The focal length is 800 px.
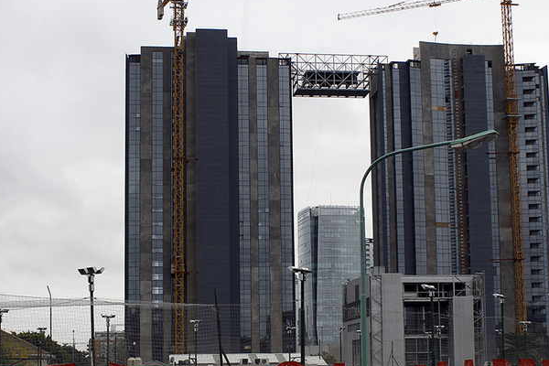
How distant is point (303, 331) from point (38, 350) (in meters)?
16.2

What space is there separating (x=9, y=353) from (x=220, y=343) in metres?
8.99

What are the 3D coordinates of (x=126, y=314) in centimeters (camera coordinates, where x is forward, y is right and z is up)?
(2569, -485, -431)

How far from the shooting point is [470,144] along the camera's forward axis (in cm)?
2057

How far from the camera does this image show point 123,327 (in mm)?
26302

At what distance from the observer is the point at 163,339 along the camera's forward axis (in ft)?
93.5

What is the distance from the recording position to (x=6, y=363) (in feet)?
74.5

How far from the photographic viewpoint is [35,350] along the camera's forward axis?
23.5 m

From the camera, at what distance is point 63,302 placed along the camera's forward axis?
2313 cm

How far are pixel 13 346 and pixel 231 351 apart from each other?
22.2 m

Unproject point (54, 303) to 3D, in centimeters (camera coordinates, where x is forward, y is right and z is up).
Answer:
(2286, -646, -353)

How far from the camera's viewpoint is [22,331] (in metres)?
21.6

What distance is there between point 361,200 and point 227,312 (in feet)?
65.4

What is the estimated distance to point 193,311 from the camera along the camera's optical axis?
1319 inches

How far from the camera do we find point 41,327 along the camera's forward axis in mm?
22246

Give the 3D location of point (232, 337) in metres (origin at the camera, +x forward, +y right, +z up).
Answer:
(46.07, -2.44, -9.03)
